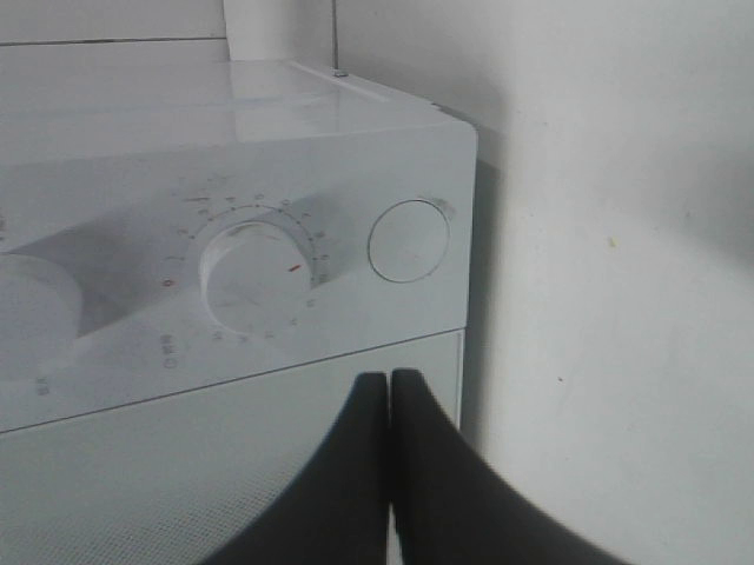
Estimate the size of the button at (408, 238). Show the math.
Real span ≈ 3.4 cm
Endpoints: (408, 200), (408, 281)
Span in the image = 281 - 200 = 81 px
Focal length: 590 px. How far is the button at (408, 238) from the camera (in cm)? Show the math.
Depth = focal length × real span / span in the image = 590 × 3.4 / 81 = 24.8 cm
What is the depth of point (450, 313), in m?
0.256
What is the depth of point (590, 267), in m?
0.197
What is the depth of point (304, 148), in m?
0.207
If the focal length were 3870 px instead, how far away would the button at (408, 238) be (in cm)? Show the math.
Depth = focal length × real span / span in the image = 3870 × 3.4 / 81 = 162.4 cm
